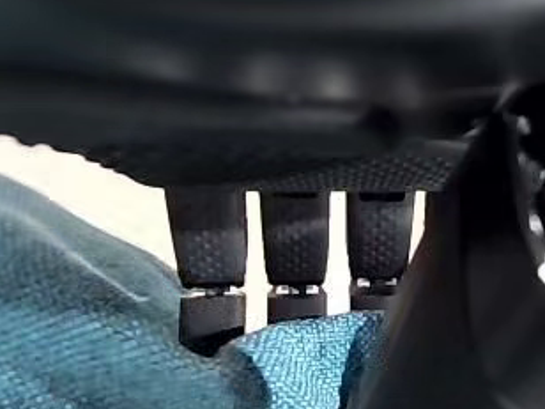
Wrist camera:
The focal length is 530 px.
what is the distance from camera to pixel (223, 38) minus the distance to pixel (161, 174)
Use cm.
Approximately -3.3 cm
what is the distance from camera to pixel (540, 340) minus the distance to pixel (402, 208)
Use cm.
Approximately -5.8 cm
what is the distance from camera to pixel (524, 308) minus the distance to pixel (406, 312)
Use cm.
Approximately -2.2 cm
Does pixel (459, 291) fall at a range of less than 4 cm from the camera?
No
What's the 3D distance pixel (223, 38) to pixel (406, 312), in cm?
Approximately 4.9 cm
